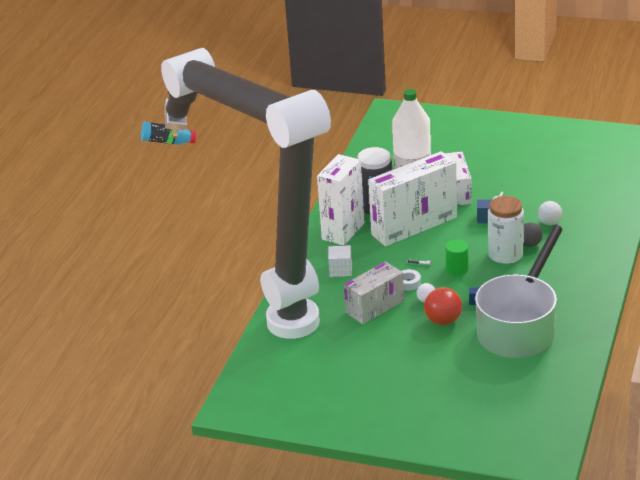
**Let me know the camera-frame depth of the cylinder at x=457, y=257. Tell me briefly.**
The cylinder at x=457, y=257 sits 3.61m from the camera.

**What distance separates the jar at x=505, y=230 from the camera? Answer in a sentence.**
From the viewpoint of this photo, the jar at x=505, y=230 is 3.60m away.

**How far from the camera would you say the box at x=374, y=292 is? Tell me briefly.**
From the lens, the box at x=374, y=292 is about 3.49m away.

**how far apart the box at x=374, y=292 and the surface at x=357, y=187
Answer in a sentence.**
The distance of the box at x=374, y=292 from the surface at x=357, y=187 is about 0.35m.

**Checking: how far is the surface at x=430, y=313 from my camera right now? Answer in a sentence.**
The estimated depth of the surface at x=430, y=313 from the camera is 3.46m.

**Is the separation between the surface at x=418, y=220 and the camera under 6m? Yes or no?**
Yes

